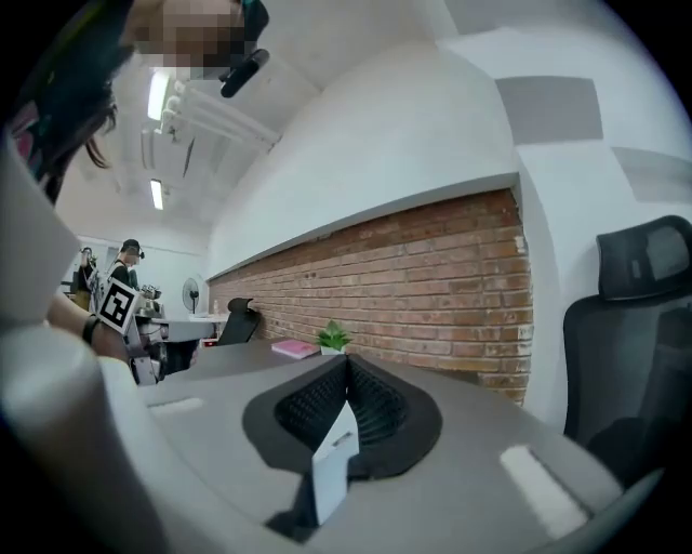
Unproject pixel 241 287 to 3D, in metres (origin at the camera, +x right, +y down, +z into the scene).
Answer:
(-1.377, 0.172, 1.873)

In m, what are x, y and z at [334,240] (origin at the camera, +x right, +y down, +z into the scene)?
(-0.084, -0.195, 0.944)

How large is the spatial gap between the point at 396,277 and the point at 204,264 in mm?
4786

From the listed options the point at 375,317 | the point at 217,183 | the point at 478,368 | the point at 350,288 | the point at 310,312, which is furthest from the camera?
the point at 217,183

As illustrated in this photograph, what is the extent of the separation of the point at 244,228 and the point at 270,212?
2.148 feet

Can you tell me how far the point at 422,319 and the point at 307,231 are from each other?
73.9 centimetres

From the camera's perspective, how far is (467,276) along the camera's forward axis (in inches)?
20.64

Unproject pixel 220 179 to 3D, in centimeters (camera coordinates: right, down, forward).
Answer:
(-237.6, -175.0, 229.2)

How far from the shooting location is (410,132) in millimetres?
558

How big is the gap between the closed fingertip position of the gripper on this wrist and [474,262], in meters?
0.63

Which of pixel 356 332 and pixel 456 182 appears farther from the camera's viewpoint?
pixel 356 332

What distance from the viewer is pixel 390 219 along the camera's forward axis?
73.8cm

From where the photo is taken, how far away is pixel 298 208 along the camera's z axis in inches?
38.73

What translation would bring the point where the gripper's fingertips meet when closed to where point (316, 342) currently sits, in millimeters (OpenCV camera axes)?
(-194, 369, 843)

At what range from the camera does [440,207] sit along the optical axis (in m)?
0.60

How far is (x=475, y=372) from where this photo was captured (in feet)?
1.47

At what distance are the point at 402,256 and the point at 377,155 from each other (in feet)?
1.60

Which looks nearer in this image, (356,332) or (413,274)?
(413,274)

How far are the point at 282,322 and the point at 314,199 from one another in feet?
3.04

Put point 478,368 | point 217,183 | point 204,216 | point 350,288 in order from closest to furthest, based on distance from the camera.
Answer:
point 478,368
point 350,288
point 217,183
point 204,216

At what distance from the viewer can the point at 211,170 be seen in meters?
2.06

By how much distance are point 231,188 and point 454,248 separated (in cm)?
375.0

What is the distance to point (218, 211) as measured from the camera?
3180 mm

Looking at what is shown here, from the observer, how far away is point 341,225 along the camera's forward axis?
0.82m

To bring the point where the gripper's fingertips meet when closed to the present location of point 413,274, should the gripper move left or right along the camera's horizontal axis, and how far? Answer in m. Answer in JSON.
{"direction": "right", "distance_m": 0.276}

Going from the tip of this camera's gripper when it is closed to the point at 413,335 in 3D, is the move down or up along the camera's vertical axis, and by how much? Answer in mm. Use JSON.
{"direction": "down", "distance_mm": 202}

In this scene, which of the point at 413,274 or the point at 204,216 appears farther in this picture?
the point at 204,216
